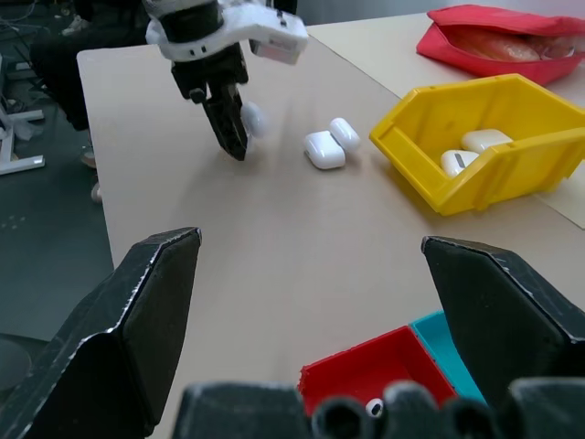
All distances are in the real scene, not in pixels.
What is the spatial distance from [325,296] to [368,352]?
58 mm

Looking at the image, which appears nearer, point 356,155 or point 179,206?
point 179,206

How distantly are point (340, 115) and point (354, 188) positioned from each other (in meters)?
0.141

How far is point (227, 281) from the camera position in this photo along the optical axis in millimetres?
265

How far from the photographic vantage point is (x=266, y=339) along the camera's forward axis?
23.5cm

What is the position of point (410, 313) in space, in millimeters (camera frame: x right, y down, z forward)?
(87, 66, 253)

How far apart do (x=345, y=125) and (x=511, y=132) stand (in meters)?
0.189

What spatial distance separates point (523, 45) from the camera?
0.515m

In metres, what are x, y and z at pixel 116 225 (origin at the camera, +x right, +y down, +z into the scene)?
(-0.142, 0.005, 0.297)

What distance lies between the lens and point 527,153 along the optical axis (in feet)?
0.946

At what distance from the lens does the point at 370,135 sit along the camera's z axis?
1.212ft

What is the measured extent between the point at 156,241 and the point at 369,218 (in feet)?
0.862

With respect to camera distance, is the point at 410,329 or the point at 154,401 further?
the point at 410,329

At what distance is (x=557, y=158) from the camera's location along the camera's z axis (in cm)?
31.5

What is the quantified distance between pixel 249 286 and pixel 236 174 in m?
0.134

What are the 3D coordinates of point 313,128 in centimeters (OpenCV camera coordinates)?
(3.1, -10.6, 42.4)

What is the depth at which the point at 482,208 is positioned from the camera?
0.316 meters

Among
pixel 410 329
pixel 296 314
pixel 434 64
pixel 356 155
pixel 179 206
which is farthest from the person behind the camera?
pixel 434 64

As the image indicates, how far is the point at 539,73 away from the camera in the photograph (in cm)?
50.7

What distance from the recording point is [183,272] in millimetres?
84

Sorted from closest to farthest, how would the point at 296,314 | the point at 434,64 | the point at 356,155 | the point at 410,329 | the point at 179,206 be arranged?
1. the point at 410,329
2. the point at 296,314
3. the point at 179,206
4. the point at 356,155
5. the point at 434,64

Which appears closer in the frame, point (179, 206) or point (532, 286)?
point (532, 286)

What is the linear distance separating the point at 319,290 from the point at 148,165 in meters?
0.215
